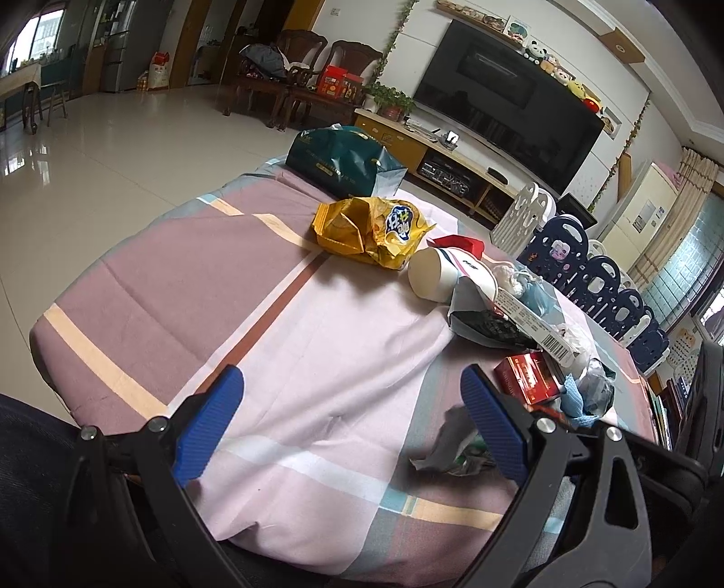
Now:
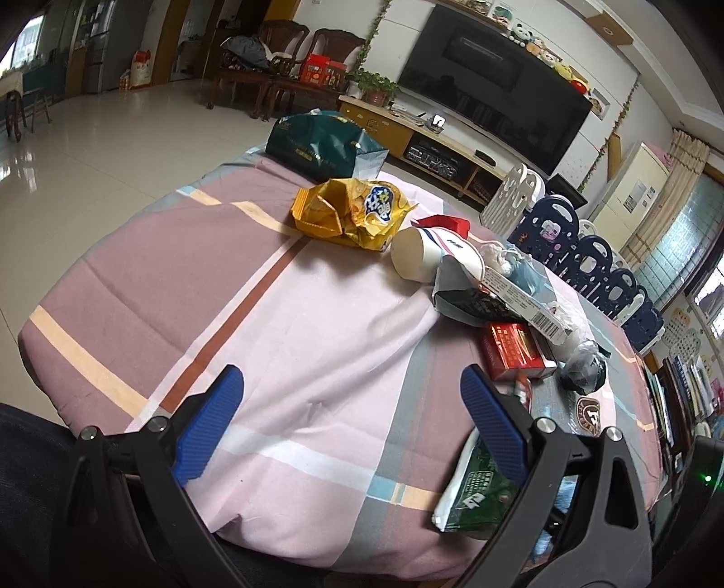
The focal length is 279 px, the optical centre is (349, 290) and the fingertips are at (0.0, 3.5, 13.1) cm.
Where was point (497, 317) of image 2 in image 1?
[508, 338]
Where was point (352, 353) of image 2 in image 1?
[369, 369]
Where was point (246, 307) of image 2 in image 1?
[267, 320]
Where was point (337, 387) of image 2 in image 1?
[355, 402]
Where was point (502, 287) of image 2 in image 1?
[514, 309]
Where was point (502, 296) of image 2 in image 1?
[513, 317]
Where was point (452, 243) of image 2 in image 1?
[467, 264]
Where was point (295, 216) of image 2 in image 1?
[317, 231]
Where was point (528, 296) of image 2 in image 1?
[539, 318]
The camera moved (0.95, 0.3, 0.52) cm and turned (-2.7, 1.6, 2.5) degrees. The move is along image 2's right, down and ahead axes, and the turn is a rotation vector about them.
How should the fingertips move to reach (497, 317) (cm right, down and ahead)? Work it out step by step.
In image 1: (508, 338)
Lens distortion: too large to triangulate
Depth by eye ~ 24.6 cm
Right of the camera ~ 14.6 cm
Down from the camera ~ 2.6 cm
From the fingertips = (right, down, depth) - fingertips = (14.6, 2.6, 24.6) - (0.0, 3.5, 13.1) = (14.6, -0.9, 11.5) cm
Between the fingers? no
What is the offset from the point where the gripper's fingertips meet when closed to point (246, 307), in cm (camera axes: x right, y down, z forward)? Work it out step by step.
In image 1: (267, 320)
Lens distortion: too large to triangulate
Depth by eye ~ 18.9 cm
Right of the camera ~ -7.3 cm
Down from the camera ~ 1.2 cm
From the fingertips = (right, down, depth) - fingertips = (-7.3, 1.2, 18.9) - (0.0, 3.5, 13.1) = (-7.3, -2.3, 5.8) cm
Between the fingers? no
